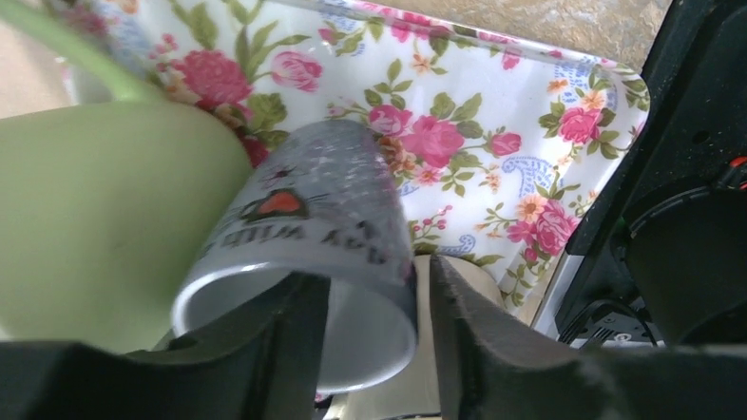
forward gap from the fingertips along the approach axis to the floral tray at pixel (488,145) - 5.1 centimetres
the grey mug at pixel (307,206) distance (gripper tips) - 4.7 centimetres
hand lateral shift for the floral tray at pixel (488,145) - right: 4.5 centimetres
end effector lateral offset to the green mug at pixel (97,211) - left: 6.5 centimetres
